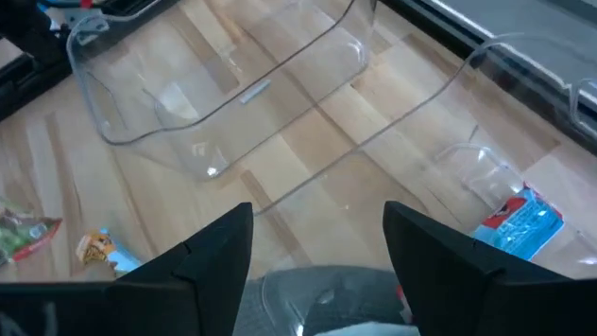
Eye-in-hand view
Say the depth of the spot at 467,270. I need it in m.
=> 0.063
Which one is farther, camera-wise: the spot at 419,240 or the spot at 400,44?
=> spot at 400,44
Quick one: depth of the spot at 171,103, in m?
=> 0.362
How far back from the lens is the spot at 548,216, in m?
=> 0.208
Roughly how far is the spot at 400,44 from the spot at 548,216 in the actual scene, in m?
=> 0.209
